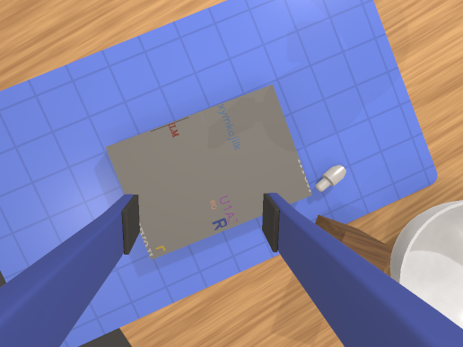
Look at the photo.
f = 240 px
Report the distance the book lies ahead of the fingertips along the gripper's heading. ~11.6 centimetres.
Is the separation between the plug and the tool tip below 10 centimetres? No.
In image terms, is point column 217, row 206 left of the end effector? No.
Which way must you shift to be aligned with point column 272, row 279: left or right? Right.
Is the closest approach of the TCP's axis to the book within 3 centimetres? Yes.
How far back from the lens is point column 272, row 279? ~26.5 centimetres.
